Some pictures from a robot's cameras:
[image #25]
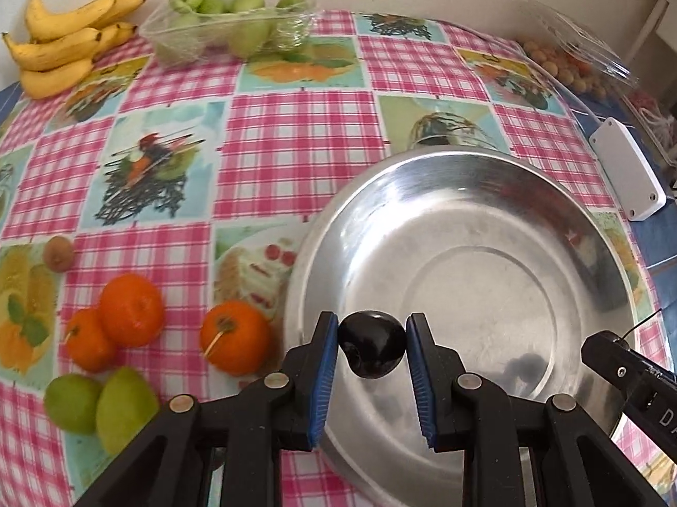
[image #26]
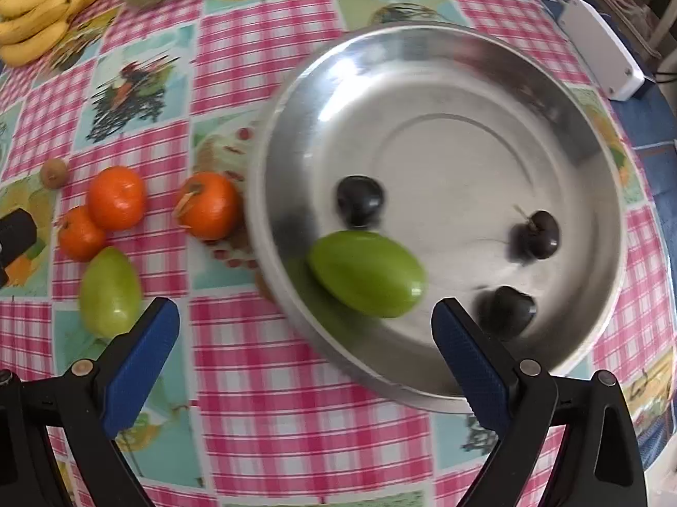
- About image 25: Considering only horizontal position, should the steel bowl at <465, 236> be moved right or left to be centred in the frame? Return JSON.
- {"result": "left"}
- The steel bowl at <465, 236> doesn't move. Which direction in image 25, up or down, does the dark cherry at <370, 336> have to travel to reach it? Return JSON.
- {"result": "up"}
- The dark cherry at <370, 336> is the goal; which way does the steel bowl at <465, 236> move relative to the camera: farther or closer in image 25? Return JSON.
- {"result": "closer"}
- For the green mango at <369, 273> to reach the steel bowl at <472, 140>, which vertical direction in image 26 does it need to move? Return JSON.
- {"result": "up"}
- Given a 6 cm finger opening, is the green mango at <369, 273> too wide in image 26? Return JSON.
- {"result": false}
